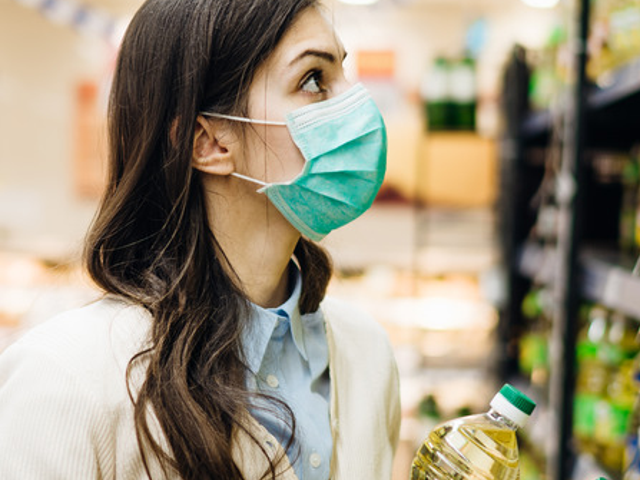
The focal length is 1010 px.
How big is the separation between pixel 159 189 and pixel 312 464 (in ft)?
1.40

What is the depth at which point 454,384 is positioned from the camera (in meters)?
5.88

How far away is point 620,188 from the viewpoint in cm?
367

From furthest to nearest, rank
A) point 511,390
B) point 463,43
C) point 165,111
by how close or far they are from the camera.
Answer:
point 463,43 > point 165,111 > point 511,390

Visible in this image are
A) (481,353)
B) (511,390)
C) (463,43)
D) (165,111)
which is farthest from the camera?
(463,43)

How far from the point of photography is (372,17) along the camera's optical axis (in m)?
8.32

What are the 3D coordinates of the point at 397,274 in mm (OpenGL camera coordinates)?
(454, -206, -6052)

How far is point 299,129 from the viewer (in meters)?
1.42

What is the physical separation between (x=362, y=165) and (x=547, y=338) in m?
2.26

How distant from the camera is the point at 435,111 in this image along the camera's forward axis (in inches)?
184

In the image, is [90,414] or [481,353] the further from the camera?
[481,353]

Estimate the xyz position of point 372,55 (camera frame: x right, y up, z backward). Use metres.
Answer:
(0.43, 1.53, -8.61)

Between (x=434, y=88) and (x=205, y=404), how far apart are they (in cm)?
365

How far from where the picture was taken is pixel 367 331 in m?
1.60

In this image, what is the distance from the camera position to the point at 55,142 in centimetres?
880

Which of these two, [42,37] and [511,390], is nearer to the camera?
[511,390]

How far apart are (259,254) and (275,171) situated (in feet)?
0.39

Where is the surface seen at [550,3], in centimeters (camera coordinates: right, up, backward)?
(180, 185, -826)

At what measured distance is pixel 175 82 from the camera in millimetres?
1352

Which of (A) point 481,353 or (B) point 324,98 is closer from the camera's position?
(B) point 324,98

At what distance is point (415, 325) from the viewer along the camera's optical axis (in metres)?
5.46

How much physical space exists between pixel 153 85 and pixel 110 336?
1.12 feet

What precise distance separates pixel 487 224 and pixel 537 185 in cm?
126
